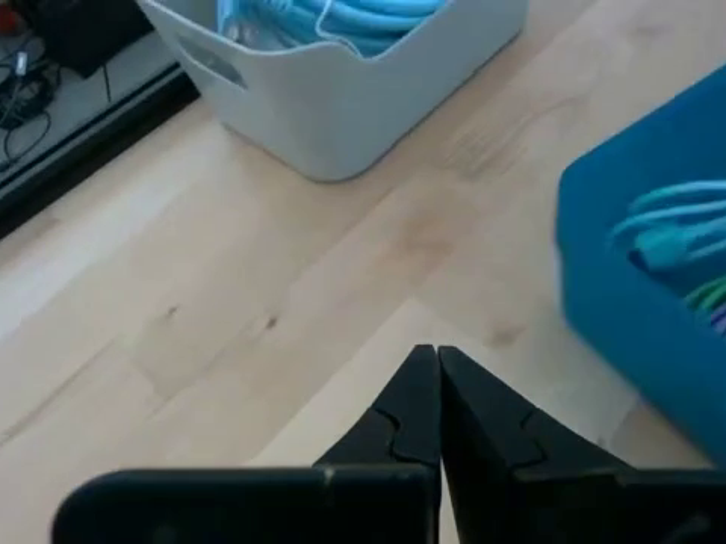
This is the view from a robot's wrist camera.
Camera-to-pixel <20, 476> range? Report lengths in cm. 20.2 cm
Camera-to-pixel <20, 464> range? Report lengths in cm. 20.5 cm
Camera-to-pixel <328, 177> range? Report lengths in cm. 25.3 cm
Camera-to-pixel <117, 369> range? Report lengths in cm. 22.1 cm
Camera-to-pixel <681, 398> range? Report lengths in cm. 14.4 cm
